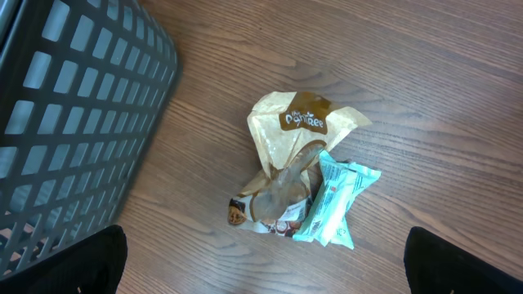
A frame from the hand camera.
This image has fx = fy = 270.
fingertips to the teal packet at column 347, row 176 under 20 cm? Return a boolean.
false
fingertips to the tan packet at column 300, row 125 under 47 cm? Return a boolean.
true
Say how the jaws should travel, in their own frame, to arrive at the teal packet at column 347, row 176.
right by 10.7 cm, down by 10.7 cm, forward by 21.4 cm
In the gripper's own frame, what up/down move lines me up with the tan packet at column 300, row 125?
down by 4.1 cm
